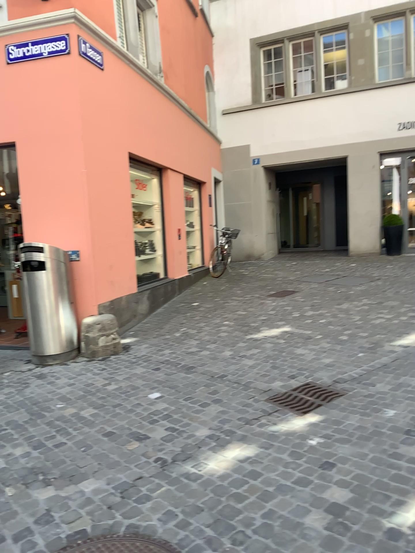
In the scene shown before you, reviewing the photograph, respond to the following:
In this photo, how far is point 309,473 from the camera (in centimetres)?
240

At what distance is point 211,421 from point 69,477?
1.00 metres

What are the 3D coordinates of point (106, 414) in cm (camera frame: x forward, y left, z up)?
(339, 75, -103)

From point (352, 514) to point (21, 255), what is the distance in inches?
157

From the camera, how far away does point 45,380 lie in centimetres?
430

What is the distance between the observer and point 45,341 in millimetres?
4879

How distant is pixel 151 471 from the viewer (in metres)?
2.55

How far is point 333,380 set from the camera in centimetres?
372

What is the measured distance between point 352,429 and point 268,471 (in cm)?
70

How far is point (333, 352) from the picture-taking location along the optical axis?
440 cm

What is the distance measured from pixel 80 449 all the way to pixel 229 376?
1.54 metres

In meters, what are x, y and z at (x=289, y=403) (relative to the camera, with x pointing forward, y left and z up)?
(3.34, -0.59, -0.94)

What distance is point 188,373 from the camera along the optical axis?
4.18m

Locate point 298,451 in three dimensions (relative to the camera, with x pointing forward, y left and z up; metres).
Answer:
(2.64, -0.51, -1.01)

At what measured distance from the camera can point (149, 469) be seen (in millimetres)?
2572

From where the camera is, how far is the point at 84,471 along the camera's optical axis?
261 centimetres
